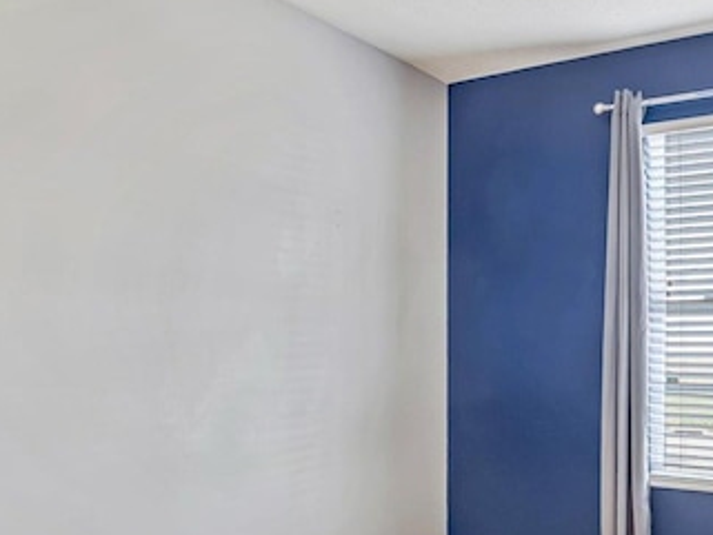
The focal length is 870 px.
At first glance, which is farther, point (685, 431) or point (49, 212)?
point (685, 431)

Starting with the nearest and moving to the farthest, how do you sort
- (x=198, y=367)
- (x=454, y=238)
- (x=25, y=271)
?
(x=25, y=271)
(x=198, y=367)
(x=454, y=238)

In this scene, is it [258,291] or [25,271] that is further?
[258,291]

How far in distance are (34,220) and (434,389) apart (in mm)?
2209

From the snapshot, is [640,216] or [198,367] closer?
[198,367]

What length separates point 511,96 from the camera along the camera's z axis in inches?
167

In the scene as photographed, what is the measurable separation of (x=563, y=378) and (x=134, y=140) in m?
2.14

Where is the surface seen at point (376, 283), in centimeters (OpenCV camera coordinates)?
(10, 8, 393)

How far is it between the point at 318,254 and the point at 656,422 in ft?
5.39

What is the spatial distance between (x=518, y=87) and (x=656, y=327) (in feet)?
4.42

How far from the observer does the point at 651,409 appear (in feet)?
12.0

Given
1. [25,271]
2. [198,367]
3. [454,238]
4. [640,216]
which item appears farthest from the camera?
[454,238]

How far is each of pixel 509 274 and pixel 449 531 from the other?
1326 millimetres

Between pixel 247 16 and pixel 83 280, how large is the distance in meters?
1.22

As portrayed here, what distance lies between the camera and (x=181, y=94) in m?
3.08

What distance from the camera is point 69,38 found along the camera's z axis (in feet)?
9.10

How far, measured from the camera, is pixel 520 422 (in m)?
4.04

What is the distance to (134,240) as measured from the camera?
2897 mm

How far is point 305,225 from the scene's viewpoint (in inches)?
140

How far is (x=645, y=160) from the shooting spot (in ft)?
12.4

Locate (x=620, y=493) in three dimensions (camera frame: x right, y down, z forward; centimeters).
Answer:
(113, 97, 356)

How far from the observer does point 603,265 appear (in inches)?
151

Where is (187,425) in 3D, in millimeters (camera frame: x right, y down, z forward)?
(-570, 543, 3000)
